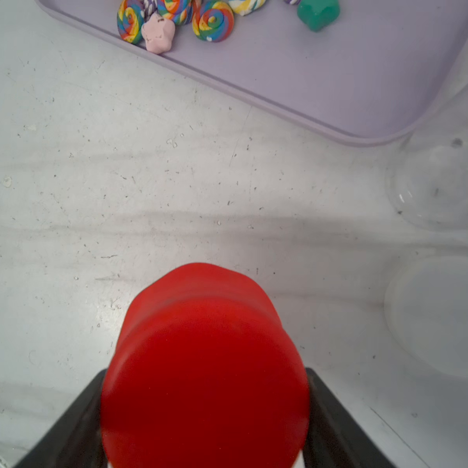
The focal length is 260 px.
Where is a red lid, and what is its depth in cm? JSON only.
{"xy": [202, 356], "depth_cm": 7.0}
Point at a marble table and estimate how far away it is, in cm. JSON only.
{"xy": [4, 202], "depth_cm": 21.8}
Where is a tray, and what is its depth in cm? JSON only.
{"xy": [369, 81], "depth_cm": 15.6}
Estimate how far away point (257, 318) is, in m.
0.073
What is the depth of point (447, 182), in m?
0.144
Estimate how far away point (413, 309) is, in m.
0.142
